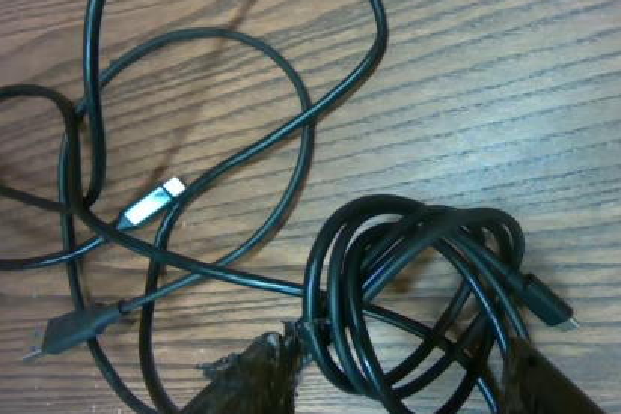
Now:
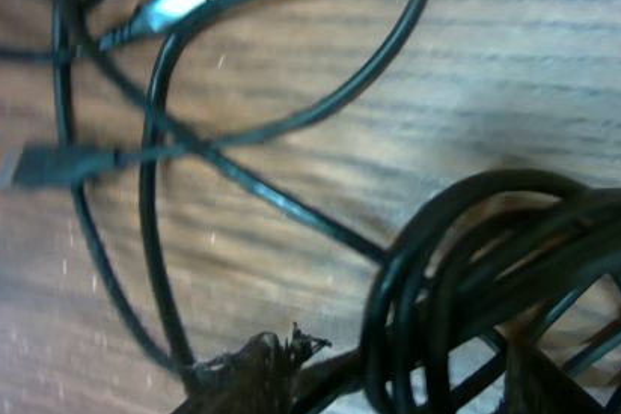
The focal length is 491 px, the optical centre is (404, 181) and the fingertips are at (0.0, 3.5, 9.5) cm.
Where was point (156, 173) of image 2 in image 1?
[153, 311]
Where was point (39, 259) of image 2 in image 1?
[73, 409]
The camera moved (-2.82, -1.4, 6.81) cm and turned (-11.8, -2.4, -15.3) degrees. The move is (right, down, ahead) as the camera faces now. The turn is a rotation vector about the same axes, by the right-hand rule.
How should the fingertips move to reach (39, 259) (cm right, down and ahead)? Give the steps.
Same point in image 1: (73, 409)
Lens distortion: small
With the camera's turn undone = (73, 409) rotated by (11.8, 2.4, 15.3) degrees = (86, 209)
Disparity in y = 209 - 259 = -50 px
Pixels from centre = 209 - 181 = 28 px
Depth = (focal length * move down - pixels from centre * move ahead) / disparity = (491 * (-1.4) - 28 * 6.81) / (-50) = (-687.4 - 190.68) / (-50) = -878.08 / (-50) = 17.6 cm
Right of the camera ~ -13.3 cm
Down from the camera ~ 2.8 cm
Offset = (right, down, depth) - fingertips = (-13.3, 2.8, 17.6) - (0.0, 3.5, 9.5) = (-13.3, -0.7, 8.1) cm
Between the fingers? no
